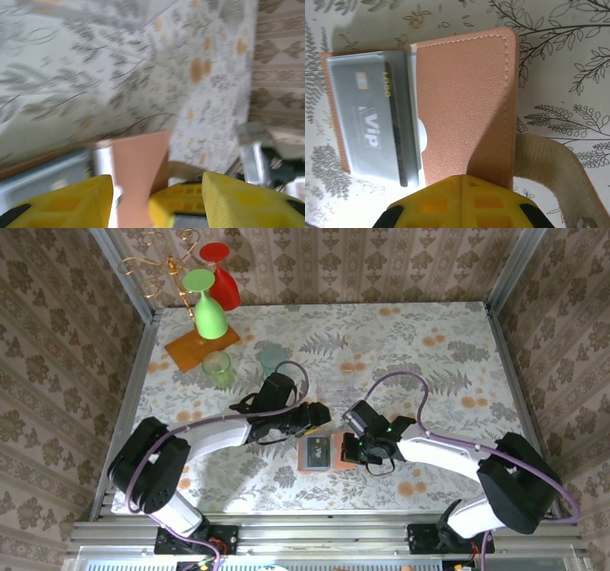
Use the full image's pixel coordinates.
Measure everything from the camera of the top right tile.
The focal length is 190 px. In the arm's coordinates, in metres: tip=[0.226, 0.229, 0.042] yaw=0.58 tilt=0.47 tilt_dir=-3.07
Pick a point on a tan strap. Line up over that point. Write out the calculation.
Tan strap: pixel (543, 166)
Going straight down, the gripper lands at: (479, 158)
Offset right in the picture ≈ 0.037 m
Offset up in the picture ≈ 0.016 m (as if seen from straight overhead; perspective puts the point's pixel below the landing spot)
Picture right, in the arm's axes = (cos(yaw), sin(yaw)) = (cos(0.58), sin(0.58)) = (0.836, 0.548)
Picture up, in the arm's axes = (-sin(yaw), cos(yaw)) = (-0.548, 0.836)
Move = offset right × picture right + offset up × picture up = 0.037 × (0.836, 0.548) + 0.016 × (-0.548, 0.836) = (0.022, 0.034) m
Target = tip + move = (0.226, 0.229) + (0.022, 0.034) = (0.248, 0.263) m
Length of the move = √(0.022² + 0.034²) = 0.040 m
Lined up before the move (within 0.02 m)? 0.040 ≥ 0.02, so no
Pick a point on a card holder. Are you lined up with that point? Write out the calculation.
Card holder: pixel (462, 95)
Going straight down, the gripper lands at: (479, 158)
Offset right in the picture ≈ 0.001 m
Offset up in the picture ≈ 0.045 m
Picture right, in the arm's axes = (cos(yaw), sin(yaw)) = (cos(0.58), sin(0.58)) = (0.836, 0.548)
Picture up, in the arm's axes = (-sin(yaw), cos(yaw)) = (-0.548, 0.836)
Move = offset right × picture right + offset up × picture up = 0.001 × (0.836, 0.548) + 0.045 × (-0.548, 0.836) = (-0.024, 0.038) m
Target = tip + move = (0.226, 0.229) + (-0.024, 0.038) = (0.202, 0.267) m
Length of the move = √((-0.024)² + 0.038²) = 0.045 m
Lined up (within 0.02 m)? 0.045 ≥ 0.02, so no
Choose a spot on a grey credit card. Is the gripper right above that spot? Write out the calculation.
Grey credit card: pixel (367, 129)
Going straight down, the gripper lands at: (479, 158)
Offset right in the picture ≈ -0.077 m
Offset up in the picture ≈ 0.018 m
Picture right, in the arm's axes = (cos(yaw), sin(yaw)) = (cos(0.58), sin(0.58)) = (0.836, 0.548)
Picture up, in the arm's axes = (-sin(yaw), cos(yaw)) = (-0.548, 0.836)
Move = offset right × picture right + offset up × picture up = -0.077 × (0.836, 0.548) + 0.018 × (-0.548, 0.836) = (-0.074, -0.027) m
Target = tip + move = (0.226, 0.229) + (-0.074, -0.027) = (0.152, 0.202) m
Length of the move = √((-0.074)² + (-0.027)²) = 0.079 m
Lined up (within 0.02 m)? 0.079 ≥ 0.02, so no
